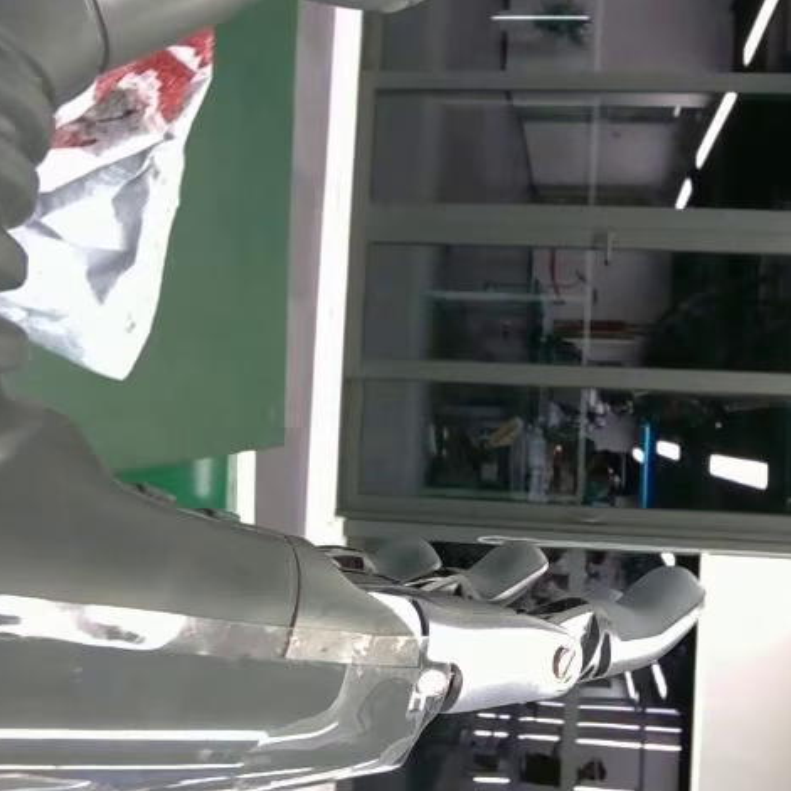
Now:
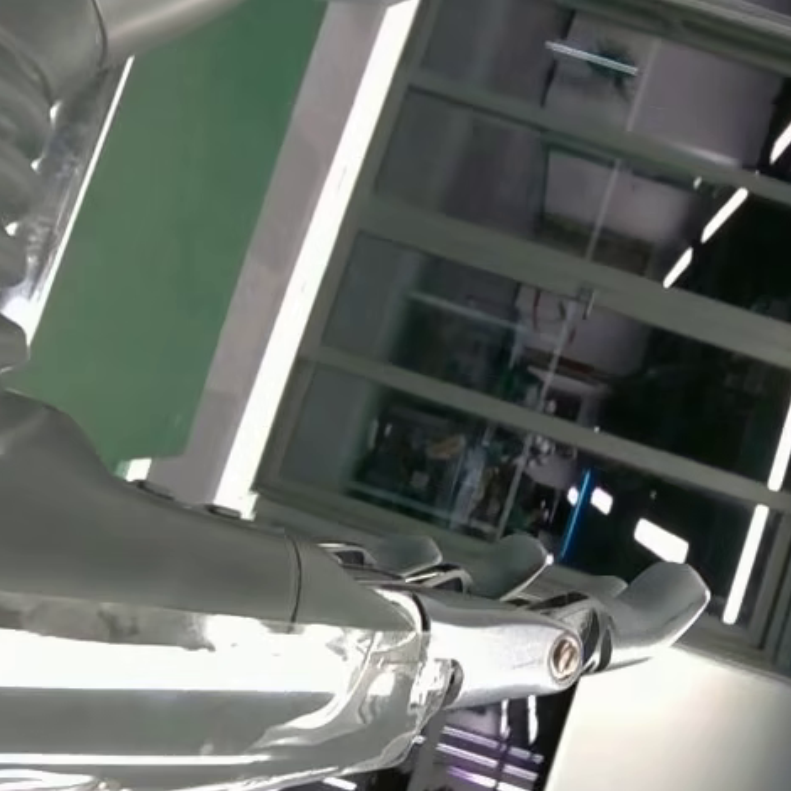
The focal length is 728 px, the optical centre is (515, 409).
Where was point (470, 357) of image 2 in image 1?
[504, 345]
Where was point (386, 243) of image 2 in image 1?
[394, 246]
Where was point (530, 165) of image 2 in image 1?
[509, 140]
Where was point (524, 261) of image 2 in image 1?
[530, 225]
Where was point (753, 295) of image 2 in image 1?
[765, 195]
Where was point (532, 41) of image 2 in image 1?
[478, 18]
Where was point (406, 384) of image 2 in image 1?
[450, 374]
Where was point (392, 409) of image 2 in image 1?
[444, 409]
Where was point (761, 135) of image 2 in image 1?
[729, 40]
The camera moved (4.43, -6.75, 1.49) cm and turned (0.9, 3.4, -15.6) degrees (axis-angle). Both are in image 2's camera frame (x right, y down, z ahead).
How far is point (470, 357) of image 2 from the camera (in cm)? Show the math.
Match in image 1: (504, 345)
Lens distortion: small
With the camera's turn undone = (504, 345) rotated by (-0.9, -3.4, 15.6) degrees = (477, 350)
Parallax in x = 477 - 470 = 7 px, too small to triangulate
Depth by eye ≈ 274.3 cm
